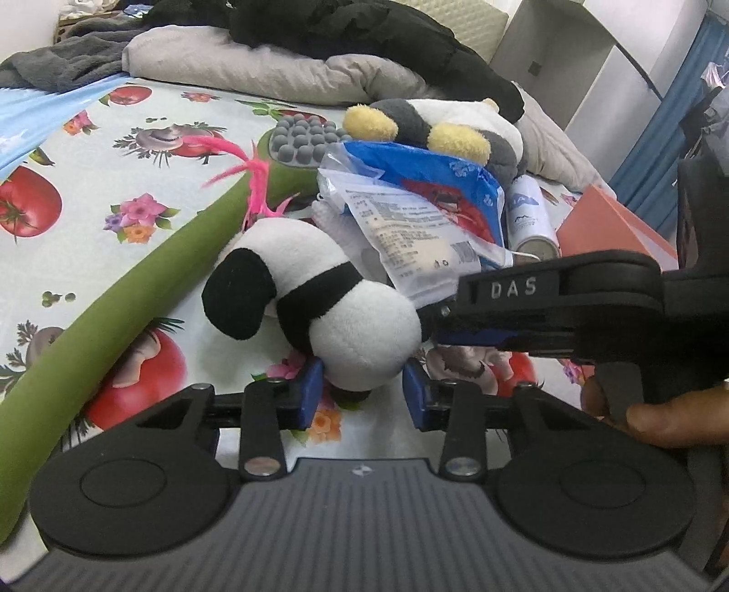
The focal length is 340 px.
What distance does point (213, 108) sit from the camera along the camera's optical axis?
14.07 inches

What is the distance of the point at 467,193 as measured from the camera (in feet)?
0.828

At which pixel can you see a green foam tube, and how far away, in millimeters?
(137, 283), 154 millimeters

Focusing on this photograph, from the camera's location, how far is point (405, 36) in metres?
0.455

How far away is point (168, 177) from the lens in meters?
0.254

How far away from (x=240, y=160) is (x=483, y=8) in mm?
1937

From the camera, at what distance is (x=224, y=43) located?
448mm

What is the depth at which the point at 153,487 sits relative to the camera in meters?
0.045

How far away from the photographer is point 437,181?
0.256 m

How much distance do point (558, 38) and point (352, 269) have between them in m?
2.401

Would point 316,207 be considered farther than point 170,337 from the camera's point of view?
Yes

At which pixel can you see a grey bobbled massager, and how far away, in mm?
[301,141], 277 mm

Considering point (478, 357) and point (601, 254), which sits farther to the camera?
point (478, 357)

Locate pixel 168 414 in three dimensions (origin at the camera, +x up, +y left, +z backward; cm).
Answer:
(-3.5, 5.3, -7.6)

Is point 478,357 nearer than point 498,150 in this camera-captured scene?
Yes

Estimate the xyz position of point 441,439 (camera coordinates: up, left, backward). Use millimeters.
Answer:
(-91, -46, -184)

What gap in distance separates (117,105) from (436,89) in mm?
492

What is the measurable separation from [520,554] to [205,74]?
58.3cm

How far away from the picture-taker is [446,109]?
333mm

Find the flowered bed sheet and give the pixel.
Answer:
[114, 182]
